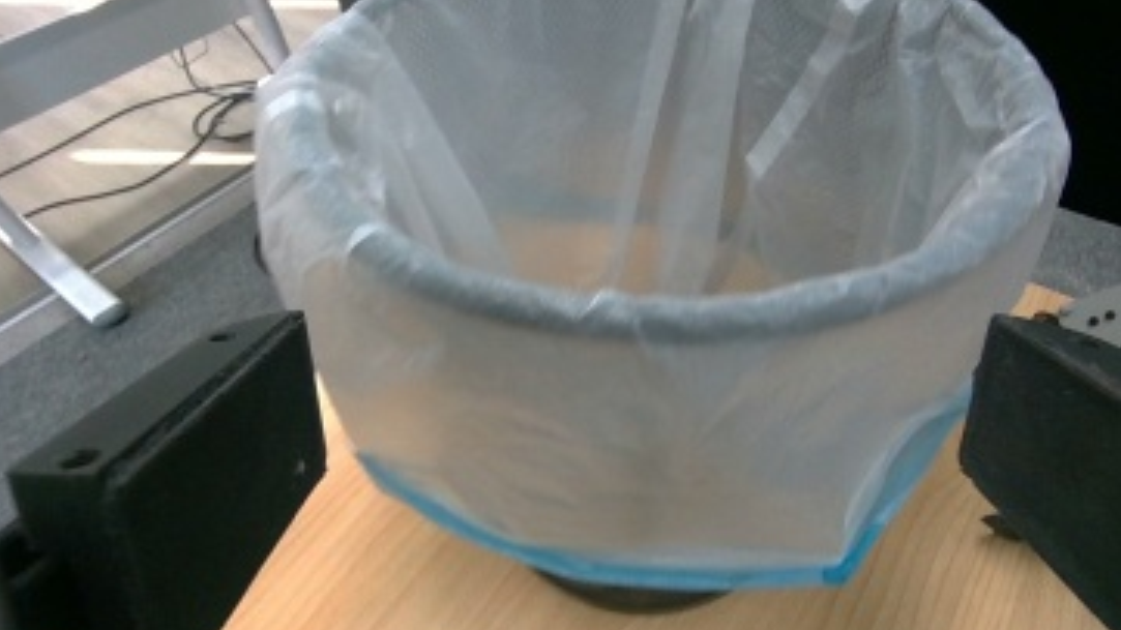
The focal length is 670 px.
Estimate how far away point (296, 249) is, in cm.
17.4
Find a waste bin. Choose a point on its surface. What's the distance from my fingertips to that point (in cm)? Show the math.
Where the fingertips would meet: at (660, 386), depth ≈ 11.2 cm
Waste bin: at (656, 203), depth ≈ 36.5 cm
Forward = object depth - fingertip depth = 36.5 - 11.2 = 25.3 cm
Right of the fingertips ≈ 2.2 cm
Down from the fingertips ≈ -8.4 cm
Straight-line distance = √(forward² + right² + down²) = √(25.3² + 2.2² + (-8.4)²) = 26.7 cm
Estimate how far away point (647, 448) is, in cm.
17.7
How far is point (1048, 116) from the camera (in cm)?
18.2
